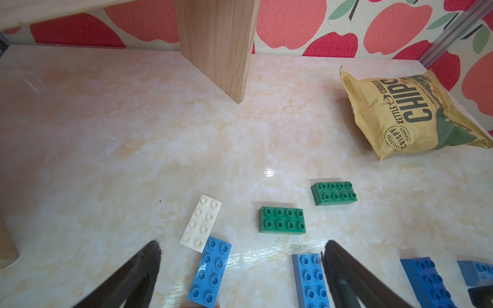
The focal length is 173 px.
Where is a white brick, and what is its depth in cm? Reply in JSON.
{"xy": [201, 223], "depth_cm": 23.0}
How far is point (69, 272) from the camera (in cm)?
20.3
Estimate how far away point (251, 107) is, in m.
0.37
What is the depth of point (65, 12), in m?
0.11
